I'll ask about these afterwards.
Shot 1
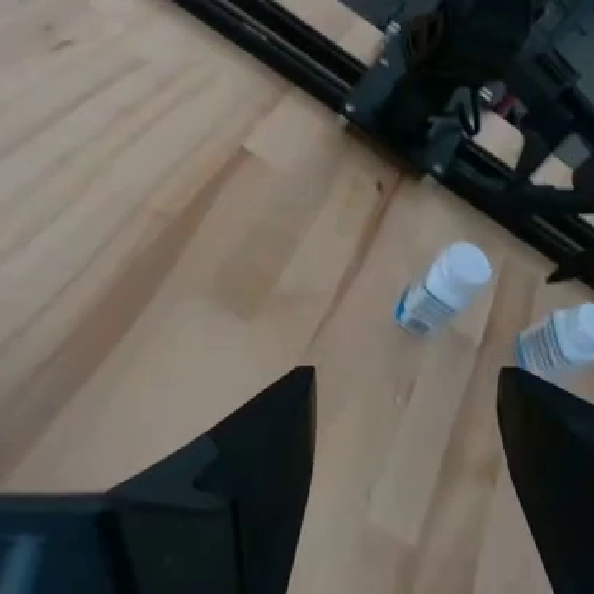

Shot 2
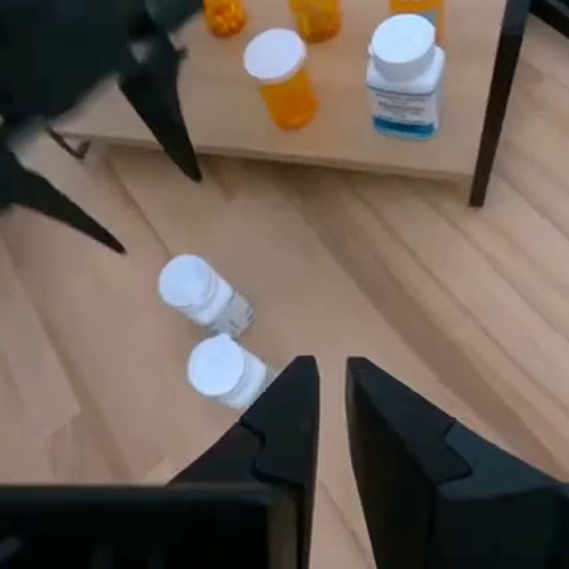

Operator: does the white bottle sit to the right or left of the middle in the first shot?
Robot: right
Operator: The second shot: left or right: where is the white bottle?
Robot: right
